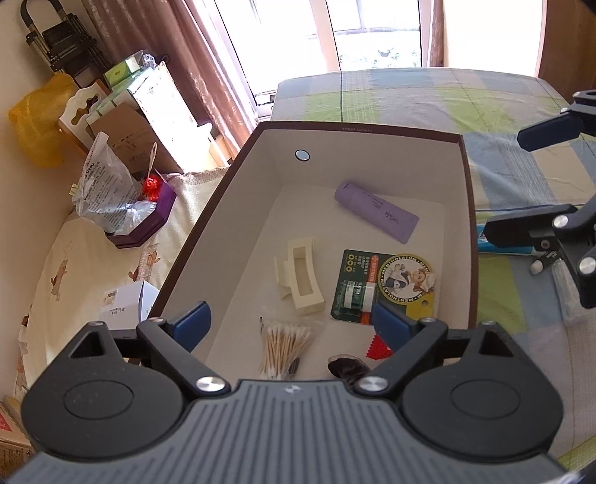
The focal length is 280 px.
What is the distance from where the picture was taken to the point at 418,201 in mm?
346

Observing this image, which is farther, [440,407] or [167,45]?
[167,45]

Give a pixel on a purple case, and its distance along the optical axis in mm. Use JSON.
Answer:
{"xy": [145, 223], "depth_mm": 822}

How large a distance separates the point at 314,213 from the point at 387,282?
137 millimetres

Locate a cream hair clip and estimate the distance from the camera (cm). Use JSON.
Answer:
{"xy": [300, 277], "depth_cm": 30.8}

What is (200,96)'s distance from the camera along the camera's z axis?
4.269 ft

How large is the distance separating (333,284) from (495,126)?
0.44 metres

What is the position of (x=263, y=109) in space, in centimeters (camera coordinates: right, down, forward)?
(-20.6, -92.8, 186.5)

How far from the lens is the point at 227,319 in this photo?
318mm

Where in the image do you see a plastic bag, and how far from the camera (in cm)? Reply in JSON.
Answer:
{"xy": [106, 194], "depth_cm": 82.6}

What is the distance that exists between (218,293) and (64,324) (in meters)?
0.94

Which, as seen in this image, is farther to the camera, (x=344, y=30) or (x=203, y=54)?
(x=344, y=30)

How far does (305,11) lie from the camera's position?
1.26 m

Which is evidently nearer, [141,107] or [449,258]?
[449,258]

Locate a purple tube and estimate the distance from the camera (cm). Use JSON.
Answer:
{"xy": [376, 216], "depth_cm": 33.5}

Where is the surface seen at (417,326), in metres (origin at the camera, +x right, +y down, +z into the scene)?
(0.048, 0.034, 0.094)

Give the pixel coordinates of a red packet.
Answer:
[378,348]

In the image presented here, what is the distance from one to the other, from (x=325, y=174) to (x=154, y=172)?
2.637 feet

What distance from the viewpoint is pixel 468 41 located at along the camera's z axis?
801 mm

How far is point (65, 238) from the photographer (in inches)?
39.95

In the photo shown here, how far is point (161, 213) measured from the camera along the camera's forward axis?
33.20 inches

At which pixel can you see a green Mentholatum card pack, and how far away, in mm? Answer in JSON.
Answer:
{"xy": [384, 283], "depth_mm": 301}

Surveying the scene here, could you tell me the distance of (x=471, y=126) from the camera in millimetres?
407
